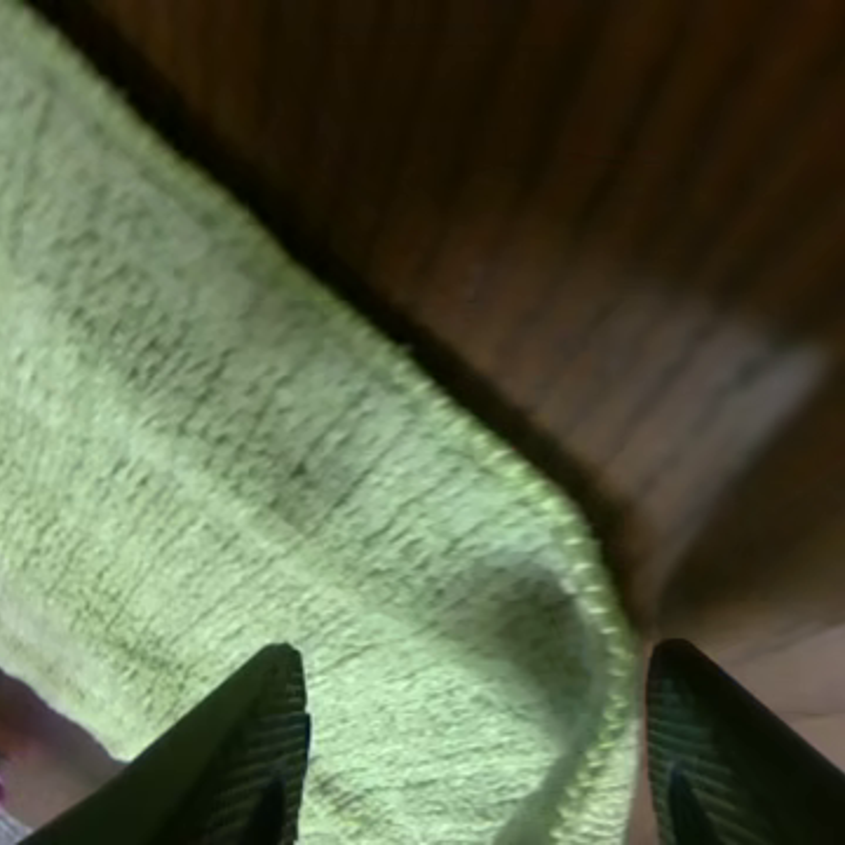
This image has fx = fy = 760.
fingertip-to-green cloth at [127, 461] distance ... 0.066 m
